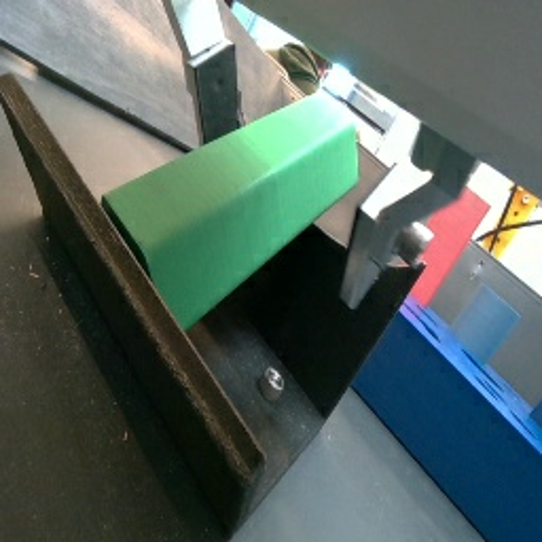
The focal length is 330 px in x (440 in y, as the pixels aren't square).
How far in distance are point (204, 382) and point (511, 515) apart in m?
0.212

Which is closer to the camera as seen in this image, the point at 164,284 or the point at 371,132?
the point at 164,284

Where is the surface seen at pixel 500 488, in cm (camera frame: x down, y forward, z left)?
(9.3, 18.7, -13.4)

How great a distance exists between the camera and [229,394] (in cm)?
12.1

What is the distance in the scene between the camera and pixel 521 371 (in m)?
0.462

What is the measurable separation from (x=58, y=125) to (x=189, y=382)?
200mm

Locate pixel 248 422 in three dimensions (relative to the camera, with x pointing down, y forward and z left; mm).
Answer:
(40, 117, 6)

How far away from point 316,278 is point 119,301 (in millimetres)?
96

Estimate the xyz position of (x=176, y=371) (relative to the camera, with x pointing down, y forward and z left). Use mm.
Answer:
(15, 65, 17)

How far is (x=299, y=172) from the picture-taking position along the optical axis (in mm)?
130

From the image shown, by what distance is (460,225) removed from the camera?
34.0 cm

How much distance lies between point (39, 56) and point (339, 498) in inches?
11.51

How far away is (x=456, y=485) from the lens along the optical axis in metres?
0.196

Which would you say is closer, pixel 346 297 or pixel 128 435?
pixel 128 435

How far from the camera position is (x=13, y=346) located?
8.8 centimetres

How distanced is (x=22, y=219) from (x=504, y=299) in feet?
1.890

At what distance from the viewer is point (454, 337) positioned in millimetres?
335

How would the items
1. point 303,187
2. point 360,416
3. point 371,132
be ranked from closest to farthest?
1. point 303,187
2. point 360,416
3. point 371,132

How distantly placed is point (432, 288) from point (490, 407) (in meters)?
0.176

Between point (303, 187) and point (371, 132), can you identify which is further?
point (371, 132)

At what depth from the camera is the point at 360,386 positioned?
217 millimetres

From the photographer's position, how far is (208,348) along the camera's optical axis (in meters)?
0.132

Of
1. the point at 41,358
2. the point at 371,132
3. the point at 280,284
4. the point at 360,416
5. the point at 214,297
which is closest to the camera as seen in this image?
the point at 41,358
